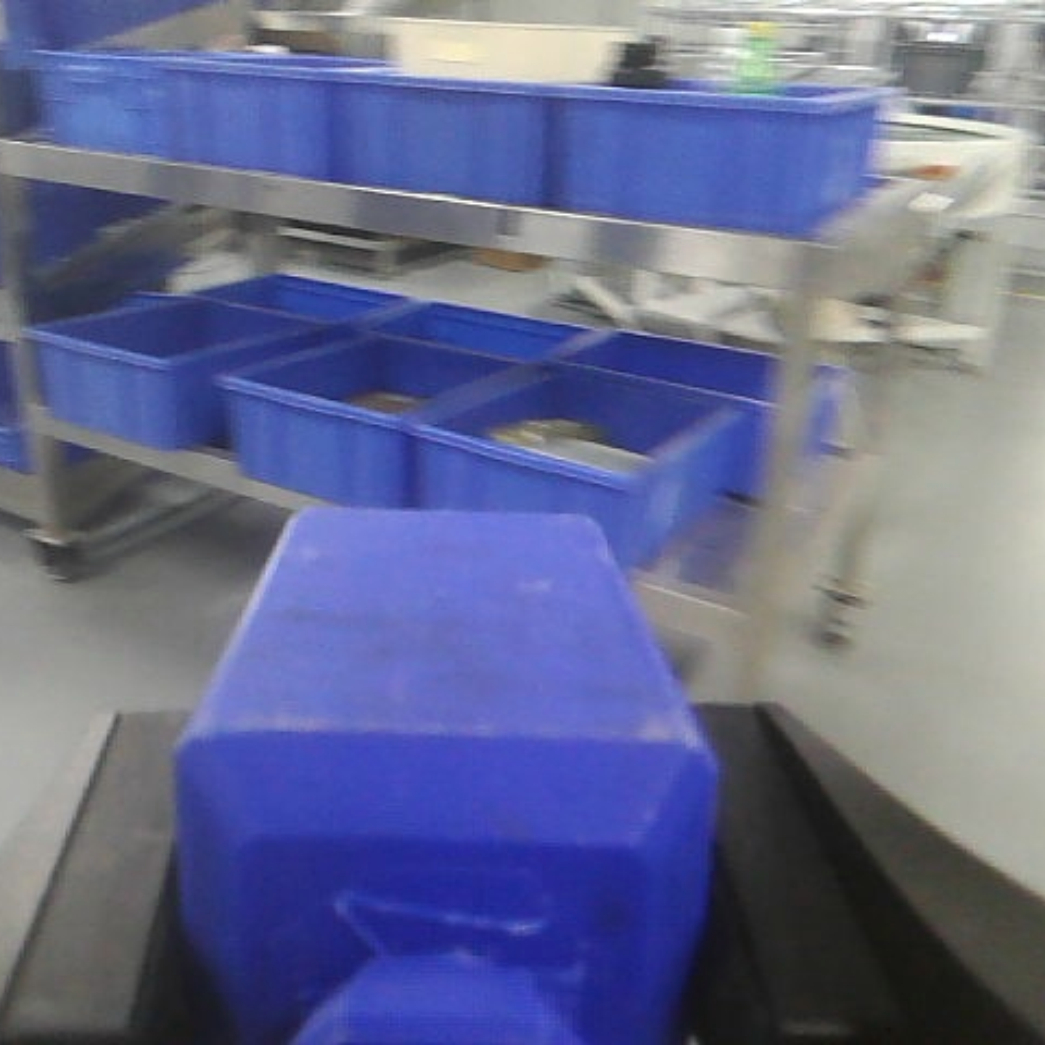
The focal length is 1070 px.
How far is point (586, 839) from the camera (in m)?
0.076
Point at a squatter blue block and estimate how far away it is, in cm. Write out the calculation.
Location: (449, 773)
Edge pixels: (179, 777), (715, 777)
Size in the image = 715 - 179 = 536 px
Actual size ≈ 4.0 cm
Distance = focal length · actual size / size in the image = 1070 · 4.0 / 536 = 8.0 cm
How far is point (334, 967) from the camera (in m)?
0.081
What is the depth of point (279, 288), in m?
2.300
